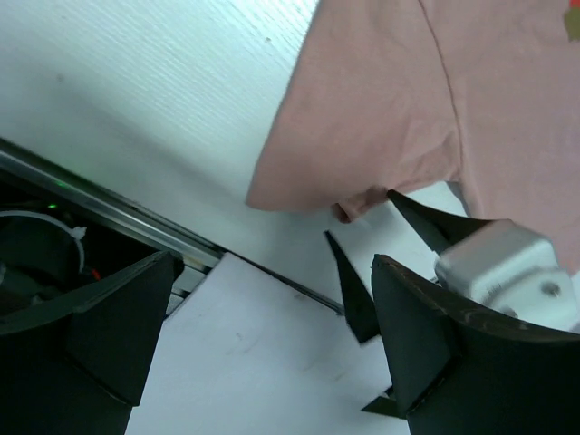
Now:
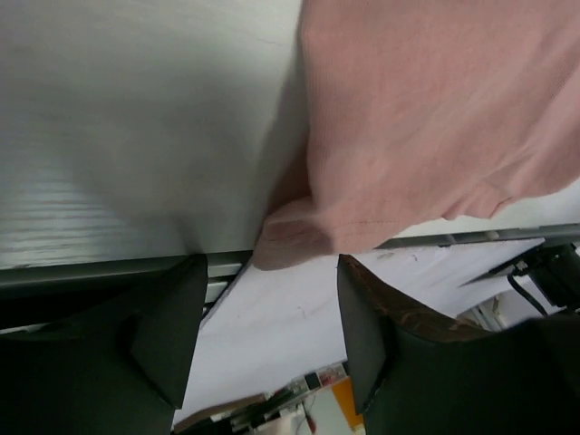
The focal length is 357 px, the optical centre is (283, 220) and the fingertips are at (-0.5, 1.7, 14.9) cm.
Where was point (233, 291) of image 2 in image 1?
[202, 286]
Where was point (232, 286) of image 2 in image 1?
[204, 281]
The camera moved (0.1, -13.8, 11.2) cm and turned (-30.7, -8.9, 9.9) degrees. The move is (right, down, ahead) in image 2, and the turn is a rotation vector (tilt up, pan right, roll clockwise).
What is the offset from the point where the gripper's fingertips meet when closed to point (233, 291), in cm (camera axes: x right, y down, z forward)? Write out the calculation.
In image 1: (202, 286)
Lens distortion: small
Corrected for the turn = (202, 286) rotated by (30.7, 8.9, -9.9) degrees = (253, 98)
Shift in y = 98 - 291 = -193 px
Pixels from centre = 98 - 220 = -122 px
Depth = (focal length * move down - pixels from centre * move ahead) / shift = (357 * (-13.8) - (-122) * 11.2) / (-193) = (-4926.6 - (-1366.4)) / (-193) = -3560.2 / (-193) = 18.4 cm
Right of the camera = (x - centre x) * depth / focal length = (233 - 283) * 18.4 / 357 = -2.6 cm
Down from the camera = (y - centre y) * depth / focal length = (291 - 220) * 18.4 / 357 = 3.7 cm
Offset = (right, down, depth) - fingertips = (-2.6, 3.7, 18.4) - (-0.5, 1.7, 14.9) = (-2.1, 2.0, 3.5) cm
If I closed now, would that point be between the fingertips? no
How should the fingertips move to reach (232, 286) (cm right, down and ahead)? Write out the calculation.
In image 1: (204, 281)
Lens distortion: small
Corrected for the turn = (204, 281) rotated by (30.7, 8.9, -9.9) degrees = (254, 93)
Shift in y = 93 - 286 = -193 px
Pixels from centre = 93 - 220 = -127 px
Depth = (focal length * move down - pixels from centre * move ahead) / shift = (357 * (-13.8) - (-127) * 11.2) / (-193) = (-4926.6 - (-1422.4)) / (-193) = -3504.2 / (-193) = 18.2 cm
Right of the camera = (x - centre x) * depth / focal length = (232 - 283) * 18.2 / 357 = -2.6 cm
Down from the camera = (y - centre y) * depth / focal length = (286 - 220) * 18.2 / 357 = 3.4 cm
Offset = (right, down, depth) - fingertips = (-2.6, 3.4, 18.2) - (-0.5, 1.7, 14.9) = (-2.1, 1.7, 3.3) cm
If I closed now, would that point be between the fingertips? no
